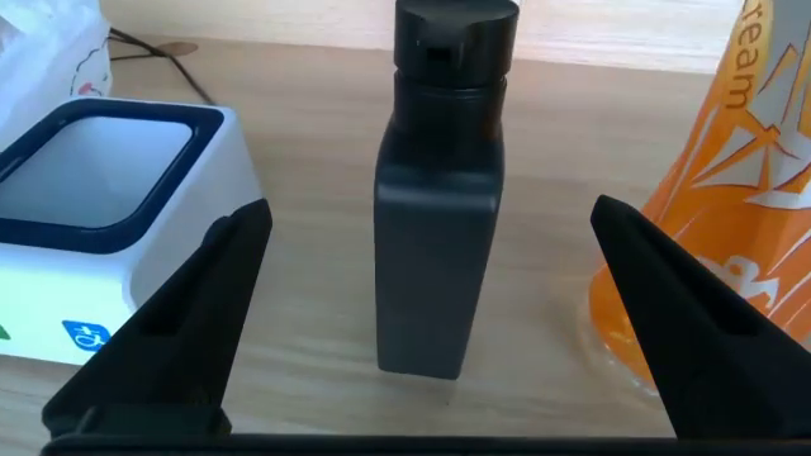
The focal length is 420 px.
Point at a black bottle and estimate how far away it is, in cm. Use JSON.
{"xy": [441, 217], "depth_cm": 10.7}
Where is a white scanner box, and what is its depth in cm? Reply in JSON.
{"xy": [100, 241], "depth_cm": 14.8}
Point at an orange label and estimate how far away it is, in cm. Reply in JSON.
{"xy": [721, 241], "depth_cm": 12.5}
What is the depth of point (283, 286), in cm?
21.2
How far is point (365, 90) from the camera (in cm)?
38.7
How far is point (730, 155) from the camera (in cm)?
12.1
